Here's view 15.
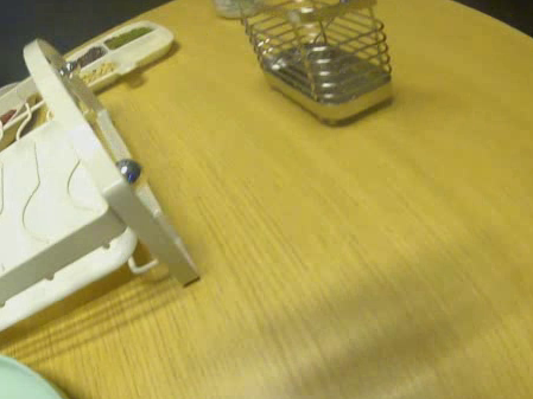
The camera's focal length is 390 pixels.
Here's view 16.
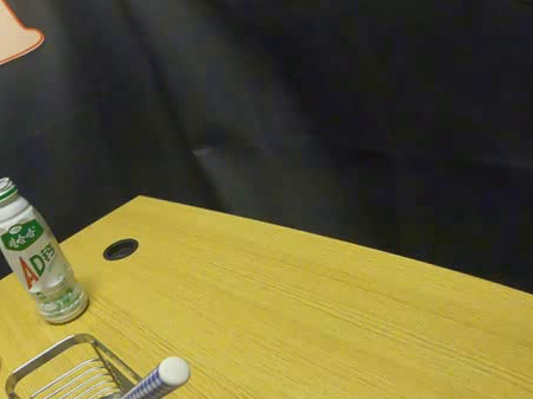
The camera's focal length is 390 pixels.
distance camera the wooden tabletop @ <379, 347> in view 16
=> about 27.4 centimeters
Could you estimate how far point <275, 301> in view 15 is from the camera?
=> about 18.3 centimeters
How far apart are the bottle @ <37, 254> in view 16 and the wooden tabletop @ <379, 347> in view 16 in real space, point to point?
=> about 32.7 centimeters
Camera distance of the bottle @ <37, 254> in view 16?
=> about 32.7 centimeters
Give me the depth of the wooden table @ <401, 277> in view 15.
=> about 17.8 centimeters
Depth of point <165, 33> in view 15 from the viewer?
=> about 44.6 centimeters
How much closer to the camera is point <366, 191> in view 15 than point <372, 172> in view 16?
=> 48.2 centimeters
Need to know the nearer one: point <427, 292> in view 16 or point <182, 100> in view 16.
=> point <427, 292> in view 16
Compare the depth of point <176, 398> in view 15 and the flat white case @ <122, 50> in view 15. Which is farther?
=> the flat white case @ <122, 50> in view 15
